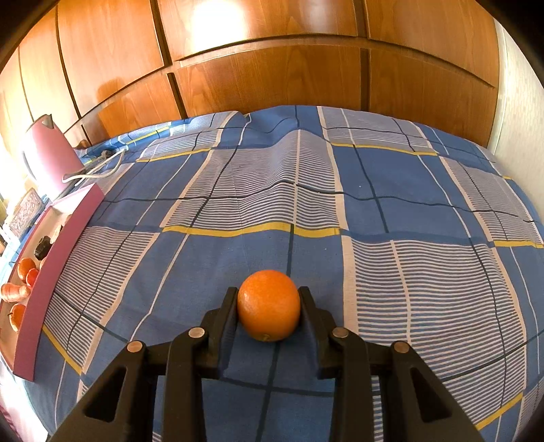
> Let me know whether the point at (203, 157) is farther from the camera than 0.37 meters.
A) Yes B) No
B) No
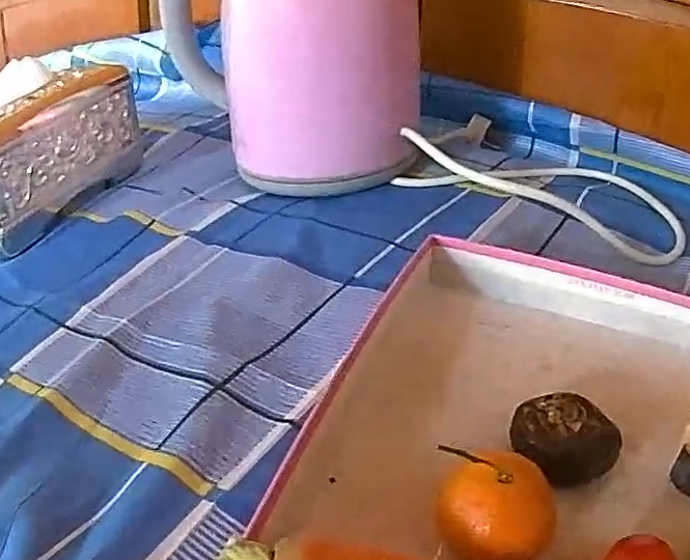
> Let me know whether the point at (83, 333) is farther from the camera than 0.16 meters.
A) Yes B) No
A) Yes
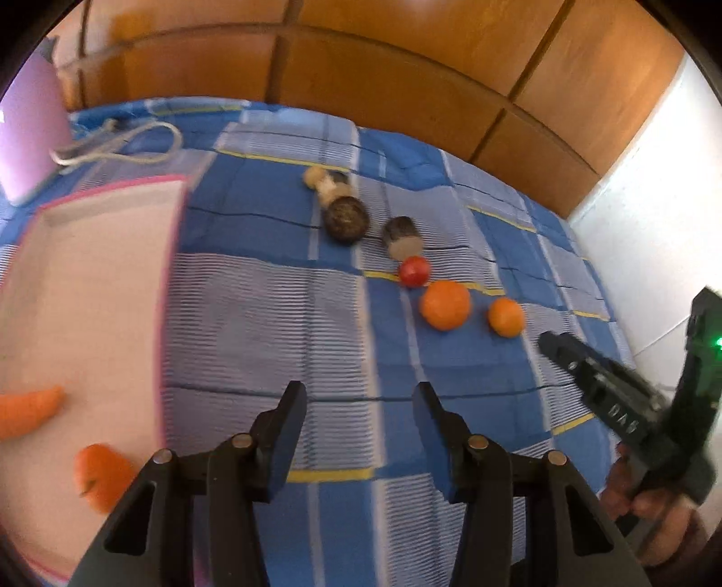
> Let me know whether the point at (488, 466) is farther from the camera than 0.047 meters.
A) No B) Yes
B) Yes
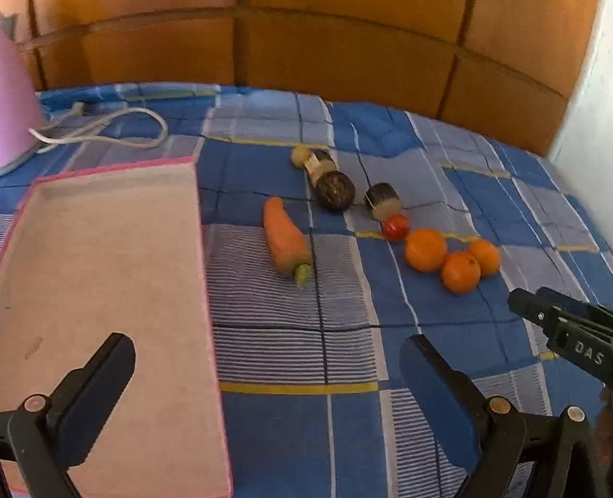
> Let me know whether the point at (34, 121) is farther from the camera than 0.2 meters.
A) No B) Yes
B) Yes
